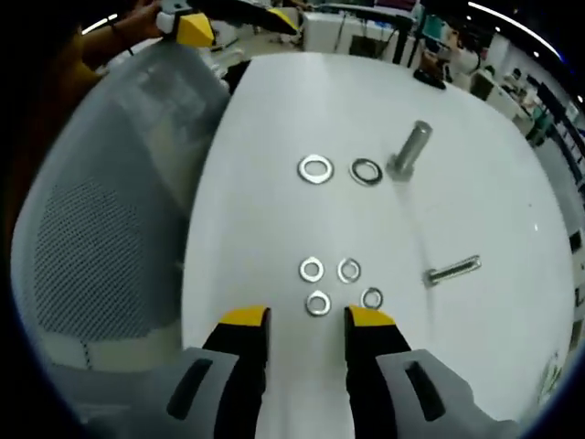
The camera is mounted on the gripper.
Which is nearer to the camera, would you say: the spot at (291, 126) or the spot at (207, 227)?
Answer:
the spot at (207, 227)
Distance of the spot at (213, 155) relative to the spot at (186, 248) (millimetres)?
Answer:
110mm
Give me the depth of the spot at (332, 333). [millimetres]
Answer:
122mm
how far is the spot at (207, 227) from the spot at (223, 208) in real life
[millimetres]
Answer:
22mm
